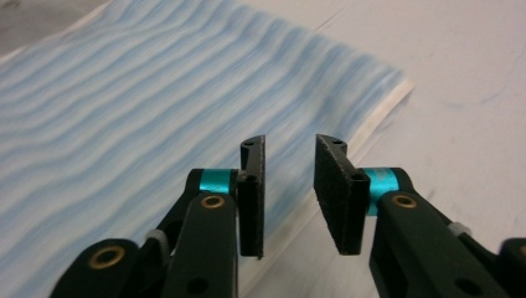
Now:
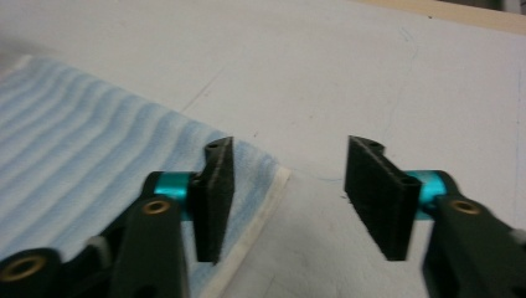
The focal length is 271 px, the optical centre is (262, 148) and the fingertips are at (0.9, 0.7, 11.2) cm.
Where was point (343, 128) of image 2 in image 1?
[463, 68]
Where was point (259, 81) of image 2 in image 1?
[377, 20]
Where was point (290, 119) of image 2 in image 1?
[409, 54]
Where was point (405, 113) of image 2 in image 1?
out of view
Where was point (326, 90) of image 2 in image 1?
[446, 35]
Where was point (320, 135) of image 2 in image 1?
[440, 71]
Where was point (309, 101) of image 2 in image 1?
[428, 42]
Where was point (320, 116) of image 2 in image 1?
[439, 55]
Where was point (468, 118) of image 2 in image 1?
out of view
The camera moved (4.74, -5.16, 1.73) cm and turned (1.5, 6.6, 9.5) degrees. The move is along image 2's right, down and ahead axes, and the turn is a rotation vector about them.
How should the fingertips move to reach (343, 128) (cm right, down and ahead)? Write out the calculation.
In image 1: (463, 68)
Lens distortion: small
With the camera's turn undone = (463, 68) rotated by (-1.5, -6.6, -9.5) degrees = (403, 54)
Disparity in y = 54 - 128 = -74 px
Pixels from centre = 54 - 148 = -94 px
Depth = (focal length * move down - pixels from centre * move ahead) / disparity = (271 * (-5.16) - (-94) * 1.73) / (-74) = (-1398.36 - (-162.62)) / (-74) = -1235.74 / (-74) = 16.7 cm
Right of the camera = (x - centre x) * depth / focal length = (343 - 262) * 16.7 / 271 = 5.0 cm
Down from the camera = (y - centre y) * depth / focal length = (128 - 148) * 16.7 / 271 = -1.2 cm
From the fingertips = (right, down, depth) - fingertips = (5.0, -1.2, 16.7) - (0.9, 0.7, 11.2) = (4.1, -1.9, 5.5) cm
If I closed now, would that point be between the fingertips? no
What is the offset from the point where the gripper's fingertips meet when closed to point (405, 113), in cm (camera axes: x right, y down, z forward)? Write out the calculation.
In image 1: out of view, so can't triangulate
Depth ~ 18.1 cm
Right of the camera = (x - centre x) * depth / focal length = (405 - 262) * 18.1 / 271 = 9.6 cm
Down from the camera = (y - centre y) * depth / focal length = (113 - 148) * 18.1 / 271 = -2.3 cm
From the fingertips = (right, down, depth) - fingertips = (9.6, -2.3, 18.1) - (0.9, 0.7, 11.2) = (8.7, -3.0, 6.9) cm
If I closed now, would that point be between the fingertips? no
